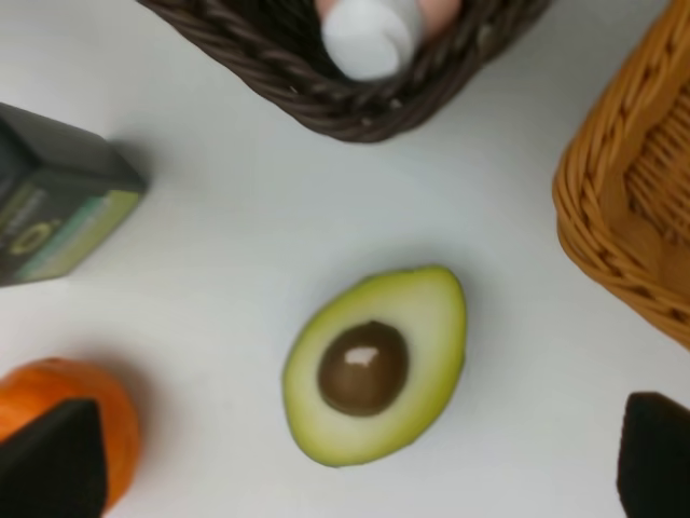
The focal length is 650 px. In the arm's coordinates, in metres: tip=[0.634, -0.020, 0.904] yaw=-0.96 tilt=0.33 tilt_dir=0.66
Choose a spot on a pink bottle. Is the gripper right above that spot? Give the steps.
Pink bottle: pixel (372, 37)
Going straight down, the gripper lands at: (361, 319)
Offset right in the picture ≈ 0.003 m
Offset up in the picture ≈ 0.095 m
Picture right, in the arm's axes = (cos(yaw), sin(yaw)) = (cos(-0.96), sin(-0.96)) = (0.574, -0.819)
Picture up, in the arm's axes = (-sin(yaw), cos(yaw)) = (0.819, 0.574)
Move = offset right * picture right + offset up * picture up = 0.003 * (0.574, -0.819) + 0.095 * (0.819, 0.574) = (0.080, 0.052) m
Goal = tip + move = (0.634, -0.020) + (0.080, 0.052) = (0.714, 0.032) m
Distance to move = sqrt(0.080^2 + 0.052^2) = 0.095 m
Lined up (within 0.02 m)? 0.095 >= 0.02, so no
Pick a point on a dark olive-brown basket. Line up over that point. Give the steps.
Dark olive-brown basket: pixel (266, 40)
Going straight down, the gripper lands at: (361, 319)
Offset right in the picture ≈ -0.030 m
Offset up in the picture ≈ 0.095 m
Picture right, in the arm's axes = (cos(yaw), sin(yaw)) = (cos(-0.96), sin(-0.96)) = (0.574, -0.819)
Picture up, in the arm's axes = (-sin(yaw), cos(yaw)) = (0.819, 0.574)
Move = offset right * picture right + offset up * picture up = -0.030 * (0.574, -0.819) + 0.095 * (0.819, 0.574) = (0.061, 0.079) m
Goal = tip + move = (0.634, -0.020) + (0.061, 0.079) = (0.695, 0.059) m
Distance to move = sqrt(0.061^2 + 0.079^2) = 0.100 m
Already lined up (within 0.02 m)? 0.100 >= 0.02, so no
